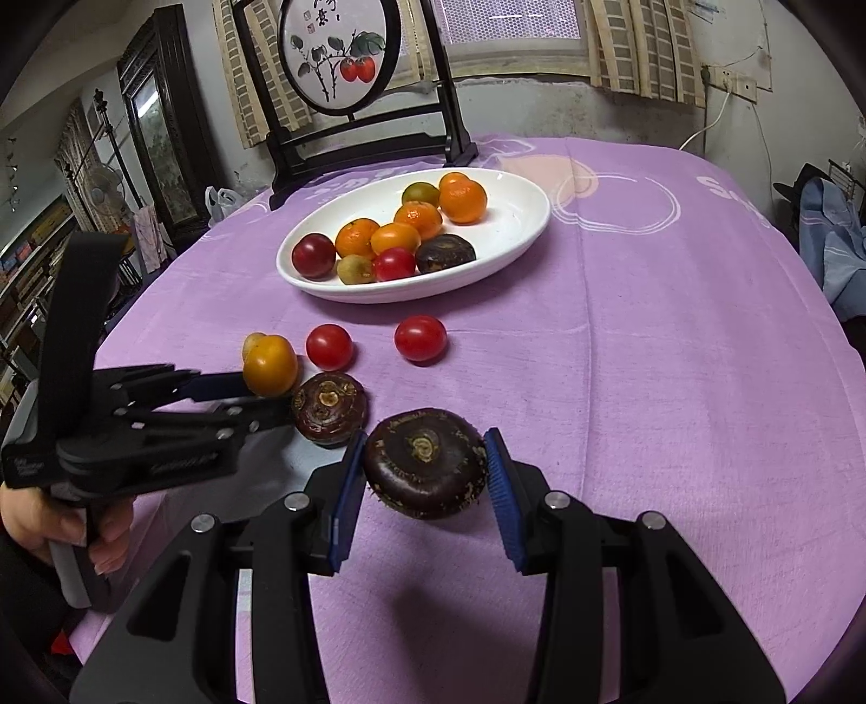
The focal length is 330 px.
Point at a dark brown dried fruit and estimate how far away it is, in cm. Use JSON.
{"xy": [425, 460], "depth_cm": 10.4}
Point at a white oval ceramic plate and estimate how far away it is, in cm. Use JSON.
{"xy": [518, 206], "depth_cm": 29.5}
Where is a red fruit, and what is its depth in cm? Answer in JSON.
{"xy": [353, 72], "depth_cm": 35.8}
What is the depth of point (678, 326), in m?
0.17
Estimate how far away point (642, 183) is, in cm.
29.7
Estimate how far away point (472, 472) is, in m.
0.10
